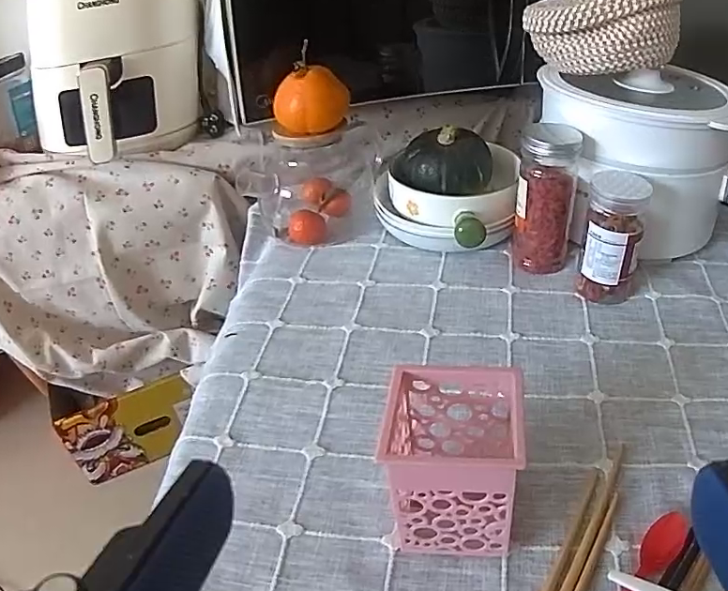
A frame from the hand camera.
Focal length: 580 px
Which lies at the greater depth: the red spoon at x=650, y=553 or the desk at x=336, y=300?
desk

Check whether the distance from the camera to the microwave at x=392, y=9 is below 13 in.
No

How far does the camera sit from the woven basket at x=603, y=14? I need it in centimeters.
46.6

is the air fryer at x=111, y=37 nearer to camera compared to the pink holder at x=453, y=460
No

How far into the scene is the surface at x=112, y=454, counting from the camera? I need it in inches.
29.9

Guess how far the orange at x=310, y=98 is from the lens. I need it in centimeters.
55.6

